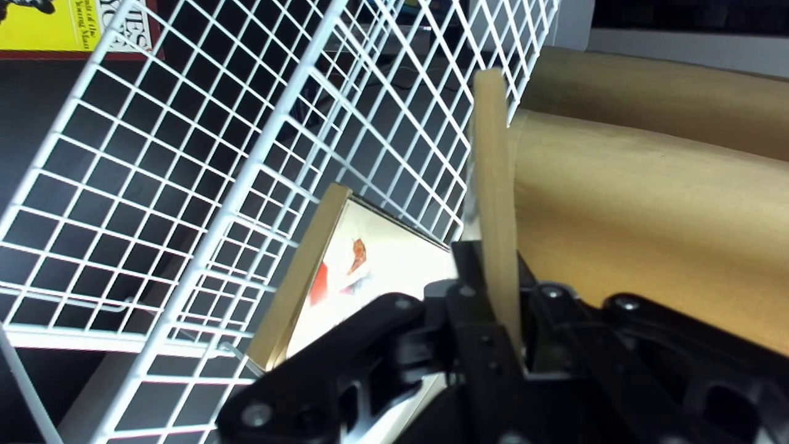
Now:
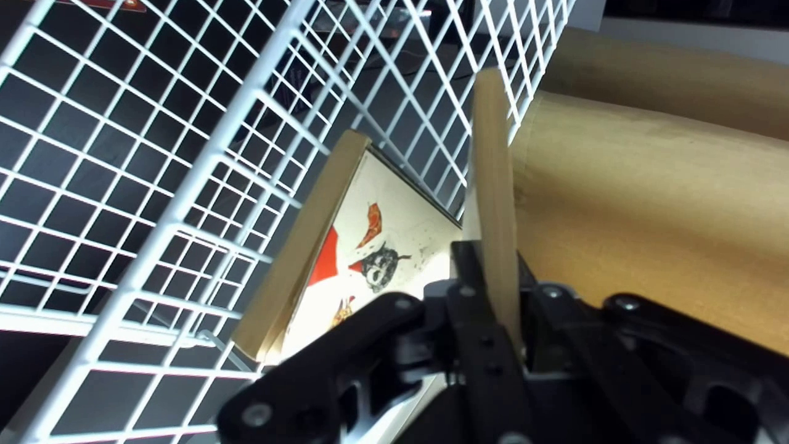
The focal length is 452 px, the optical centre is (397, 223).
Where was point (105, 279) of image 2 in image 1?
[139, 301]
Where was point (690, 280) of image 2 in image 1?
[670, 282]
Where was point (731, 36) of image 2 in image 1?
[714, 43]
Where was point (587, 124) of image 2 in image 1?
[568, 141]
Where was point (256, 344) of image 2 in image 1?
[265, 357]
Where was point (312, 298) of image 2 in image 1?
[308, 317]
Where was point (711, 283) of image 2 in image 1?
[689, 285]
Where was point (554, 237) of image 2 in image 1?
[544, 245]
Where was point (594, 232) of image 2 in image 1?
[580, 240]
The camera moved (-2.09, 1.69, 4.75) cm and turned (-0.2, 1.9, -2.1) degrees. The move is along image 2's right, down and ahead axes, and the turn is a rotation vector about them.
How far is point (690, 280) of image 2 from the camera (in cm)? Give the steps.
In image 1: (670, 282)
Lens distortion: small
Corrected for the turn = (670, 282) rotated by (0.2, -1.9, 2.1) degrees = (648, 289)
Parallax in x = 648 - 690 = -42 px
Pixels from centre = 648 - 397 = 251 px
Depth = (focal length * move right - pixels from centre * move ahead) / parallax = (452 * (-2.09) - 251 * 4.75) / (-42) = (-944.68 - 1192.25) / (-42) = -2136.93 / (-42) = 50.9 cm
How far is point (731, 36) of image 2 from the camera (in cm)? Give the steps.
In image 1: (714, 43)
Lens distortion: small
Corrected for the turn = (714, 43) rotated by (0.2, -1.9, 2.1) degrees = (699, 56)
Parallax in x = 699 - 731 = -32 px
Pixels from centre = 699 - 397 = 302 px
Depth = (focal length * move right - pixels from centre * move ahead) / parallax = (452 * (-2.09) - 302 * 4.75) / (-32) = (-944.68 - 1434.5) / (-32) = -2379.18 / (-32) = 74.3 cm
